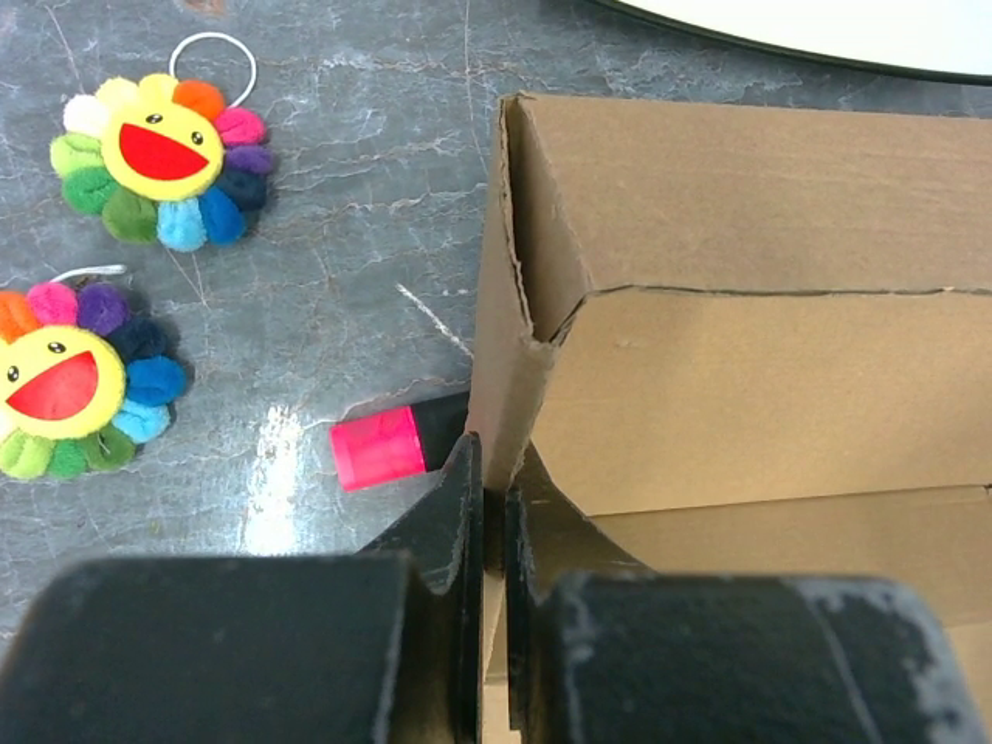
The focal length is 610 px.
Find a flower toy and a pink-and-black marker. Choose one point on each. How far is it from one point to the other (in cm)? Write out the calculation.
Flower toy: at (90, 383), depth ~ 21.3 cm
Pink-and-black marker: at (400, 442), depth ~ 23.2 cm
Gap in the image plane ~ 10.9 cm
Depth gap = 23.2 - 21.3 = 1.9 cm
Total distance = sqrt(gap in the image plane**2 + depth gap**2) = sqrt(10.9**2 + 1.9**2) = 11.1 cm
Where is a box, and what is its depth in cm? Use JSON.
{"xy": [783, 368], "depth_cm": 19.6}
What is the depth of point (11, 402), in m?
0.21
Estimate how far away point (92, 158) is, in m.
0.21
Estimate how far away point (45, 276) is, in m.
0.23
